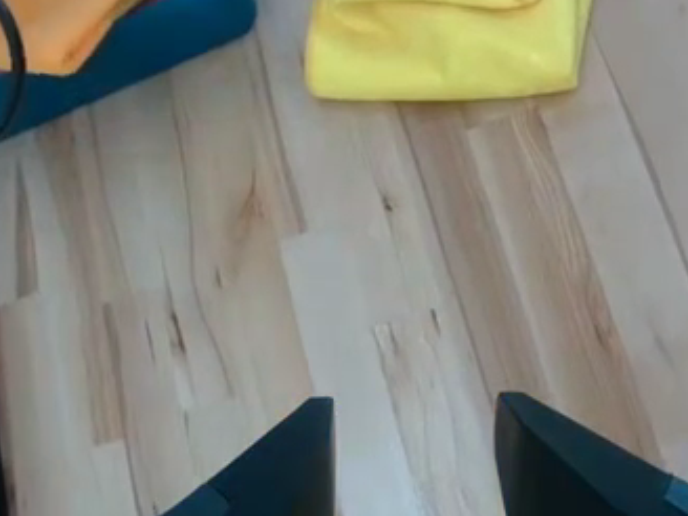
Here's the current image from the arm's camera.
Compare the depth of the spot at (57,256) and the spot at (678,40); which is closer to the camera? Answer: spot at (678,40)
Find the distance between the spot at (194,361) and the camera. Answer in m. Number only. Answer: 0.430
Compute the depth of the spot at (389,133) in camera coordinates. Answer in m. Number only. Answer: 0.432
